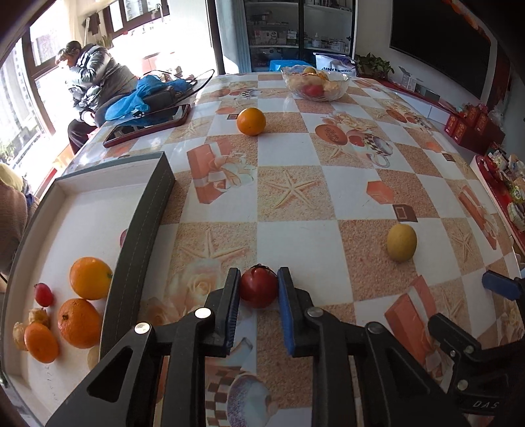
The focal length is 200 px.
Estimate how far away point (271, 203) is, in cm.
16.2
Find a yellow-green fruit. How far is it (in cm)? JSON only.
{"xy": [402, 240], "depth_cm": 11.4}
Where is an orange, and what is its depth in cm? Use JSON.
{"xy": [90, 275], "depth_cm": 10.2}
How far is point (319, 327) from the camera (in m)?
0.07
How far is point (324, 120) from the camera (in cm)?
24.5
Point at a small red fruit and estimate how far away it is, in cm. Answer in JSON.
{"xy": [259, 285], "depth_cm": 10.4}
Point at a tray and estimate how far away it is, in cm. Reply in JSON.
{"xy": [86, 209], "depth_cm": 17.2}
